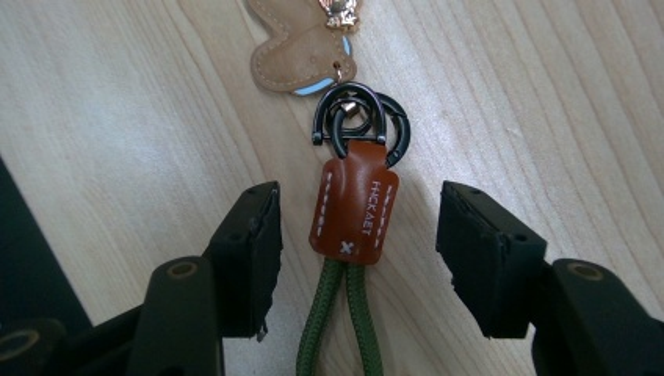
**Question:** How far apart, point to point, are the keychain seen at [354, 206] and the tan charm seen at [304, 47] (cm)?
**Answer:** 5.7 centimetres

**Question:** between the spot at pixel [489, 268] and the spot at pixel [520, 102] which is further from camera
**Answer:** the spot at pixel [520, 102]

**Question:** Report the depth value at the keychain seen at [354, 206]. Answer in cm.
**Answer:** 11.1 centimetres

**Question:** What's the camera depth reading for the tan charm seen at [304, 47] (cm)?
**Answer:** 11.7 centimetres

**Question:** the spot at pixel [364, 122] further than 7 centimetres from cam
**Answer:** yes

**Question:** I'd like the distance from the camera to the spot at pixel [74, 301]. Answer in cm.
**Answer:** 13.3 centimetres

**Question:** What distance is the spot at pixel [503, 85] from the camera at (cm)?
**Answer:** 11.8 centimetres

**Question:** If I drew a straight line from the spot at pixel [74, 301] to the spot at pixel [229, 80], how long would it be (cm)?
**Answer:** 10.6 centimetres

